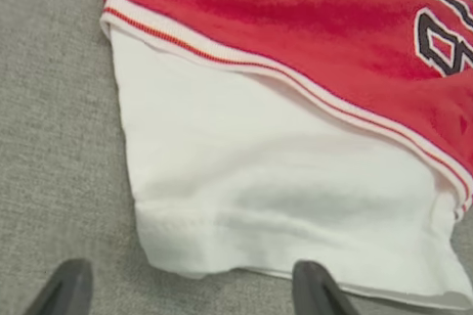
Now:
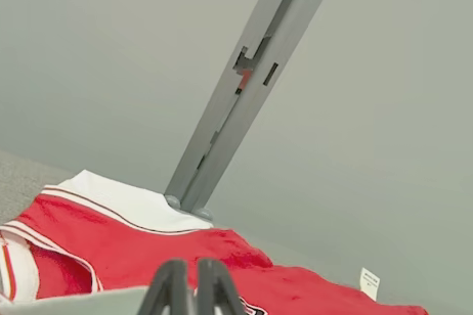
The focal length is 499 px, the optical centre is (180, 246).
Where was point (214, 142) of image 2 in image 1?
out of view
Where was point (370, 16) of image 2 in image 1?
out of view
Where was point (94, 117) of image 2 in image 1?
out of view
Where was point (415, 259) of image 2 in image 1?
out of view
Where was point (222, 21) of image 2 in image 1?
out of view
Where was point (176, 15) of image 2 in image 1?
out of view
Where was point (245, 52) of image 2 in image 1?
out of view
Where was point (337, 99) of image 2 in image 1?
out of view
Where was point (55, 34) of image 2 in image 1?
out of view
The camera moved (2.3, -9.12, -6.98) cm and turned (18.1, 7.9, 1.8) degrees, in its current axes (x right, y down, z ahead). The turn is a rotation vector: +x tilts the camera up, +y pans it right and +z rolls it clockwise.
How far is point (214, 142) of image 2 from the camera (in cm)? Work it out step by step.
In image 1: out of view, so can't triangulate
Depth ≈ 79.5 cm
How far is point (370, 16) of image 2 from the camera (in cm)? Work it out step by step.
In image 1: out of view, so can't triangulate
Depth ≈ 70.9 cm
